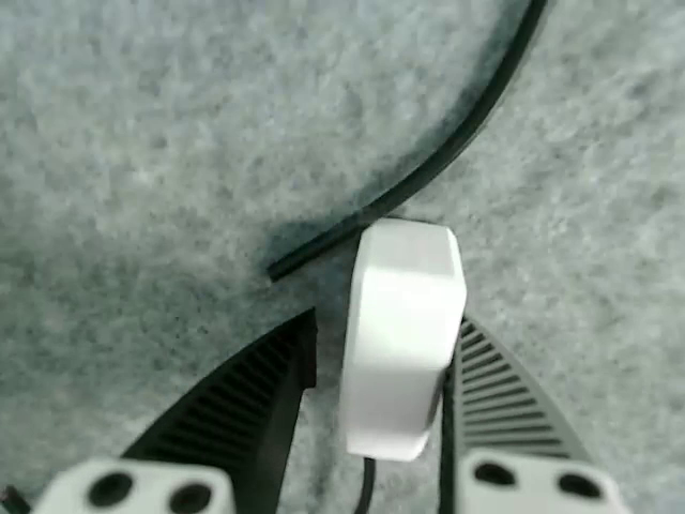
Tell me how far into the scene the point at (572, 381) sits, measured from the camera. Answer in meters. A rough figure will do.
I'd estimate 0.13m.

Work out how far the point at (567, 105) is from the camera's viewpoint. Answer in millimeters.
About 98mm from the camera.

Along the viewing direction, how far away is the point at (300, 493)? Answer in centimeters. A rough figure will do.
It's roughly 15cm from the lens.

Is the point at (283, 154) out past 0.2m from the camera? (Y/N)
N.

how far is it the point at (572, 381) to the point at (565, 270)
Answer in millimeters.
I get 34mm.

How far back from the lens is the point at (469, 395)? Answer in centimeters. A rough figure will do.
I'd say 9cm.

